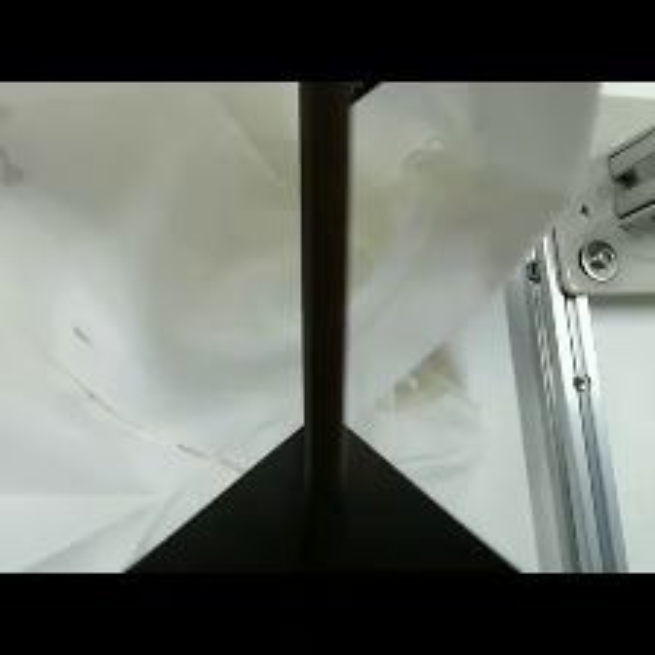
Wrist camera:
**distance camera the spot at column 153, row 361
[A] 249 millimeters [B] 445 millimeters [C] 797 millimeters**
A

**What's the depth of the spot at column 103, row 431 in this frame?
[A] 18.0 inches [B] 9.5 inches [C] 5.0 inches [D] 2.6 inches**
B

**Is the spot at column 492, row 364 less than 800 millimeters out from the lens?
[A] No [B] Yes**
B

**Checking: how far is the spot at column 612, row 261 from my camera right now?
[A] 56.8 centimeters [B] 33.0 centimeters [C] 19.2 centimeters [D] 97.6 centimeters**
B

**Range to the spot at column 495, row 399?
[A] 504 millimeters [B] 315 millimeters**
B

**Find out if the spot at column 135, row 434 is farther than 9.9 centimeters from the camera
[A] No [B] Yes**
B

